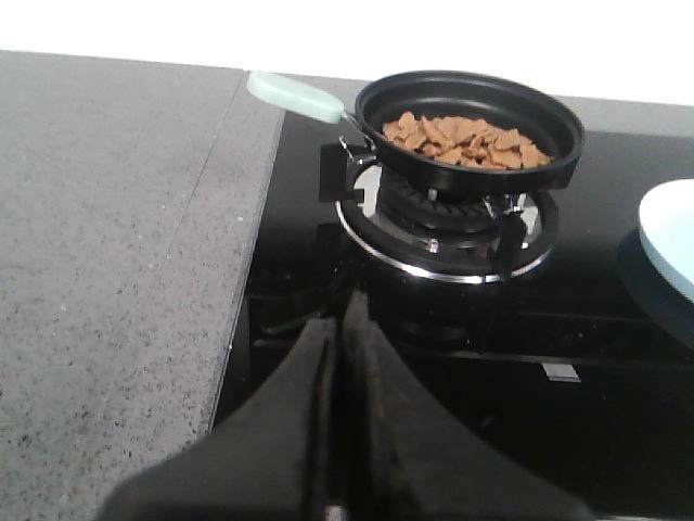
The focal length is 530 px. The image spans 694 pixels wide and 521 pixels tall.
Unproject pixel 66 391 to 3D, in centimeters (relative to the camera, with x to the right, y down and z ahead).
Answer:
(-15.2, 8.4, 29.0)

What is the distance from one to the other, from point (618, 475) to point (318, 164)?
329mm

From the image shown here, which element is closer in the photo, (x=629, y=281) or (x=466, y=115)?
(x=629, y=281)

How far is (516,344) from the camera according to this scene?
335 mm

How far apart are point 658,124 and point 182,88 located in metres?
0.545

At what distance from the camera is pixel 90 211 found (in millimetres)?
413

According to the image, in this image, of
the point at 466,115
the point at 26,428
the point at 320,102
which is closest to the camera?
the point at 26,428

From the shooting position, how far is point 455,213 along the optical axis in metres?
0.380

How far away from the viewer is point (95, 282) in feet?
1.163

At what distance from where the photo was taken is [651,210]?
0.433 m

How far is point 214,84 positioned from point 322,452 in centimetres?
58.8

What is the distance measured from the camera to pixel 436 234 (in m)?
0.388

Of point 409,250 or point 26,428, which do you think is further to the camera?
point 409,250

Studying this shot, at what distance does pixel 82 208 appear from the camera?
415mm

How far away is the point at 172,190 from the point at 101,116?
0.507 feet

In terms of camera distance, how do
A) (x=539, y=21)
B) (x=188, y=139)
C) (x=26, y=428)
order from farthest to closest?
1. (x=539, y=21)
2. (x=188, y=139)
3. (x=26, y=428)

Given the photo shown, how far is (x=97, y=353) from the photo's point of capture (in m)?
0.311

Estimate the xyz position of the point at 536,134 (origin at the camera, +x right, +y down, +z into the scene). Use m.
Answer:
(0.149, -0.081, 0.422)

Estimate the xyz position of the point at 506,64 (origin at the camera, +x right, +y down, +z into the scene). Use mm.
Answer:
(192, -208, 647)

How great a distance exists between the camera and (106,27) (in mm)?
621

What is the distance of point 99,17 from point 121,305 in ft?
1.396

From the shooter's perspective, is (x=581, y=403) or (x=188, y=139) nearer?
(x=581, y=403)

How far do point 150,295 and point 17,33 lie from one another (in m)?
0.466
